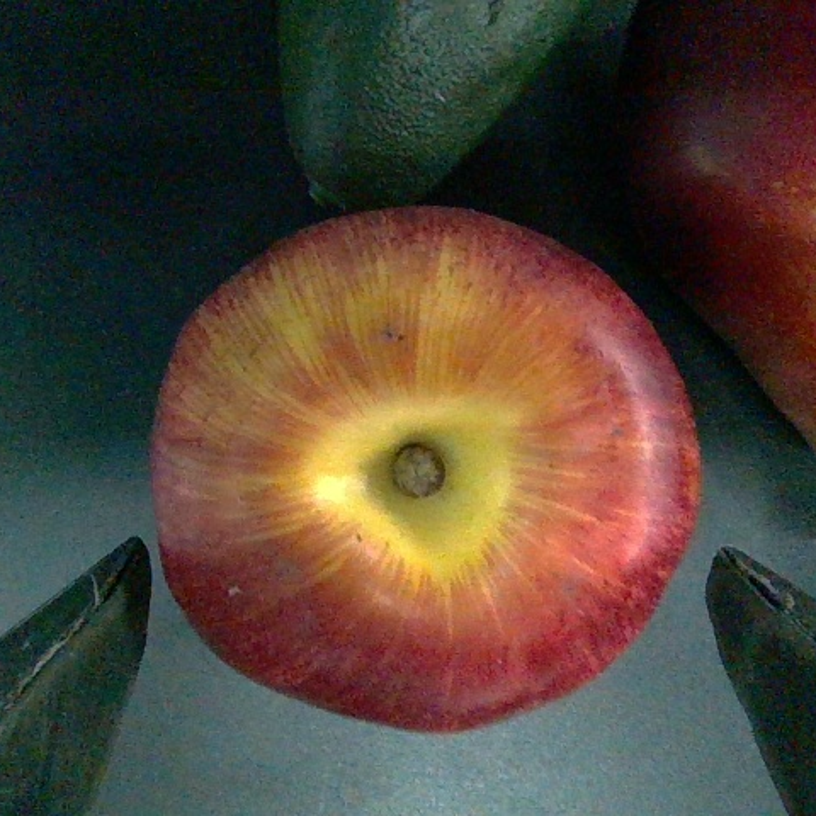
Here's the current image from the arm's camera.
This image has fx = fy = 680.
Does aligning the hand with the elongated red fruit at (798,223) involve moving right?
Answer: yes
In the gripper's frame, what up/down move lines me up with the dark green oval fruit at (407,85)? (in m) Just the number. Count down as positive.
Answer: -0.06
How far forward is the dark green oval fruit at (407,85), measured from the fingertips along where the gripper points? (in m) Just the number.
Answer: 0.04
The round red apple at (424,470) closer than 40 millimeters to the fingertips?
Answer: yes
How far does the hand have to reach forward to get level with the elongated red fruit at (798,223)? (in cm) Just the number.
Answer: 3
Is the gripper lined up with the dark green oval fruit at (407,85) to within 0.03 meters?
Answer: no
